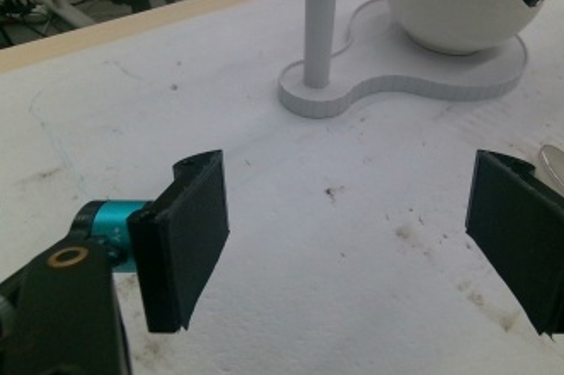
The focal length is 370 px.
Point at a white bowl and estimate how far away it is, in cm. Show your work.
Position in the image: (459, 9)
Endpoints: (391, 10), (537, 10)
Apparent size = 537 − 391 = 146 px
Physical size ≈ 11.3 cm
Distance from the camera = focal length × physical size ÷ apparent size = 370 × 11.3 ÷ 146 = 28.6 cm
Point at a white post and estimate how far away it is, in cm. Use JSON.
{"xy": [319, 53], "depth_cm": 26.6}
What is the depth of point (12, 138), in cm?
24.7
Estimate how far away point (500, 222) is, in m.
0.095
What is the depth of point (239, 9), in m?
0.387
